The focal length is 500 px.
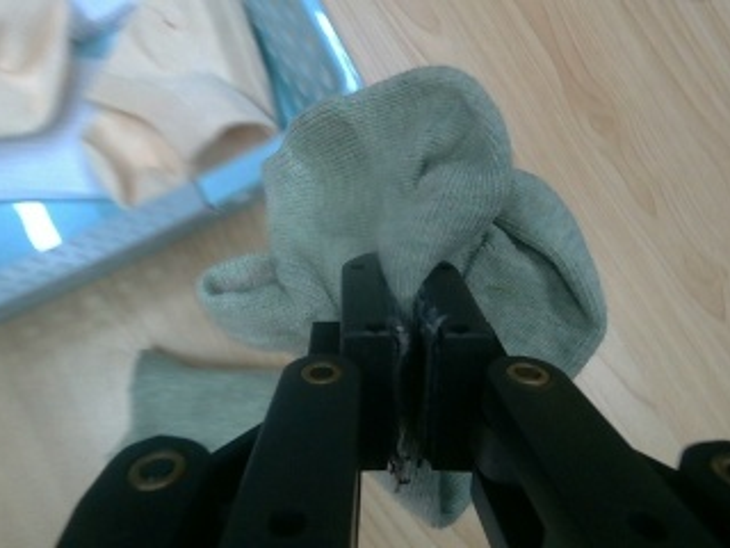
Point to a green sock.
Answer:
(411, 218)

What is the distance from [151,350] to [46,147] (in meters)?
0.10

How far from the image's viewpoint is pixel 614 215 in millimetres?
269

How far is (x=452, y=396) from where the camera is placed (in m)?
0.08

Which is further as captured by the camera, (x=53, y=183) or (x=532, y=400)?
(x=53, y=183)

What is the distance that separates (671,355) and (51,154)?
324 mm

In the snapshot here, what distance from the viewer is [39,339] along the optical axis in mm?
217

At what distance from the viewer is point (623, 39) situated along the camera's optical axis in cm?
28.2

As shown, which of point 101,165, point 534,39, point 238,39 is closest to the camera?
point 101,165

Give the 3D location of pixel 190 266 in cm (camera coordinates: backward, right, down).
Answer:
(-23.1, -8.3, -0.4)

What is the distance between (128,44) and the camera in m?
0.23

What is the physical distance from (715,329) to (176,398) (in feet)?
0.91

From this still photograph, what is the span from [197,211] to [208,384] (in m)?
0.10

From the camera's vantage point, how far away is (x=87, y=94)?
21.9 cm

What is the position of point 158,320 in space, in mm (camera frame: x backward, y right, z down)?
(-226, -96, 22)

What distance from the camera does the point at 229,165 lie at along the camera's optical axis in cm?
16.0

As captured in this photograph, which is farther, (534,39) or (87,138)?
(534,39)

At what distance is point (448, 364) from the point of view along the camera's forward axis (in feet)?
0.26
